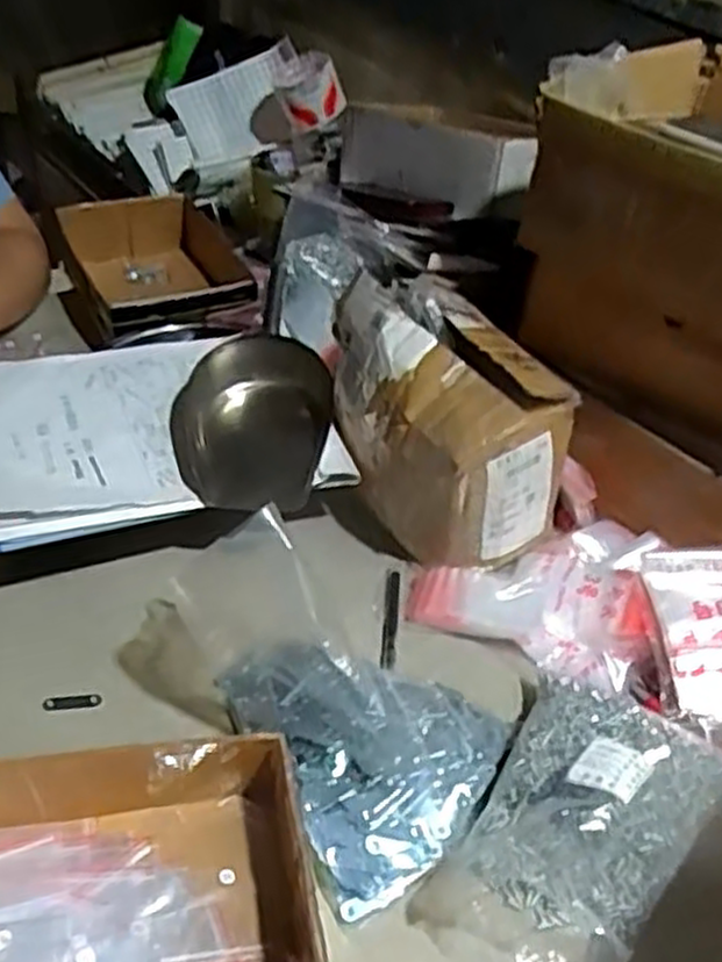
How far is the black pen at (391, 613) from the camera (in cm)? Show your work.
Opposite edges: (395, 569), (386, 669)
Actual size across the line of sight ≈ 8.6 cm
Apparent size = √((395 − 386)² + (669 − 569)²) = 100 px
Focal length ≈ 890 px
Distance from the camera = focal length × actual size ÷ apparent size = 890 × 8.6 ÷ 100 = 76.5 cm
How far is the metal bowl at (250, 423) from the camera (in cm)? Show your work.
Opposite edges: (250, 334), (250, 513)
Actual size across the line of sight ≈ 15.5 cm
Apparent size = 513 − 334 = 179 px
Distance from the camera = focal length × actual size ÷ apparent size = 890 × 15.5 ÷ 179 = 77.1 cm
